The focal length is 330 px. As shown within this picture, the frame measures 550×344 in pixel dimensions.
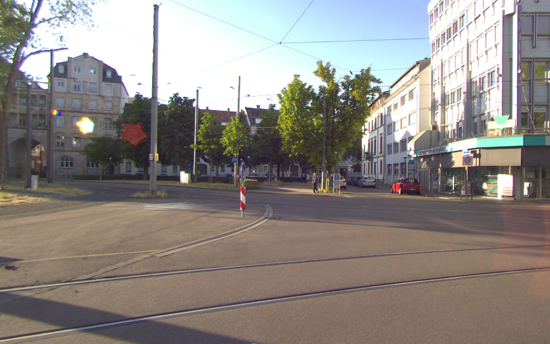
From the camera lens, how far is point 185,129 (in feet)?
142

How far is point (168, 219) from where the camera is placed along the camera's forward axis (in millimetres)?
9370

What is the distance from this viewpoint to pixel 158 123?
49.0 metres

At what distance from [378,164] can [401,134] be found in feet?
39.4

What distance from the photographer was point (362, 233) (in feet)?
25.7

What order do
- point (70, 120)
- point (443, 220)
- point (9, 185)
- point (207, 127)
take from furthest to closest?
point (70, 120)
point (207, 127)
point (9, 185)
point (443, 220)

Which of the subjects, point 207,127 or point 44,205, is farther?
point 207,127

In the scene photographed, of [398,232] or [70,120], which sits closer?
[398,232]

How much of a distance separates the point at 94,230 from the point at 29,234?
1214mm

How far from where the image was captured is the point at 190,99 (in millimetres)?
45256

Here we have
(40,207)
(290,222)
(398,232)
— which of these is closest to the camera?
(398,232)

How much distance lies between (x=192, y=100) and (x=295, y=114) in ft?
61.3

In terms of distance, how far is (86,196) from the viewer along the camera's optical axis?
19.2m

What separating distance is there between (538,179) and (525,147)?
786 centimetres

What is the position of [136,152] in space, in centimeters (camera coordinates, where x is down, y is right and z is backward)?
(-277, -2053, -4890)

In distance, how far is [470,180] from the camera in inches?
1064

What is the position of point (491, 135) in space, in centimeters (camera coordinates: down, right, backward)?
(-223, 1378, -2063)

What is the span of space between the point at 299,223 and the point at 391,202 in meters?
9.92

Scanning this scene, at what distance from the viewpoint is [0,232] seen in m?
7.35

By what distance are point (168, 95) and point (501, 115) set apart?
37.8 m

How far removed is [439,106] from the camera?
31782 millimetres

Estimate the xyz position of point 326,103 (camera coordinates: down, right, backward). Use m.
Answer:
(-6.03, 4.72, -29.74)

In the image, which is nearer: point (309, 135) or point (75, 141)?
point (309, 135)
